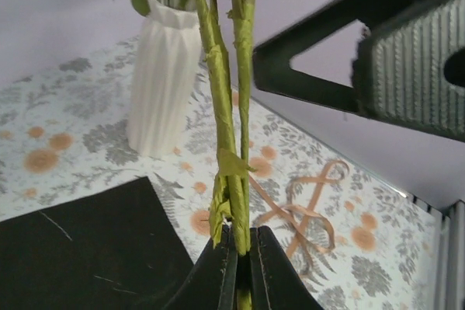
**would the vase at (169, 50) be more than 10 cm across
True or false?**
False.

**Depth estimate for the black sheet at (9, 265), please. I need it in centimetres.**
35.2 cm.

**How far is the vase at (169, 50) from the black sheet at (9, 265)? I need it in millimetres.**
289 mm.

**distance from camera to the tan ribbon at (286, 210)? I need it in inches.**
20.3 in.

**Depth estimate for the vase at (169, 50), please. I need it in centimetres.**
39.2 cm.

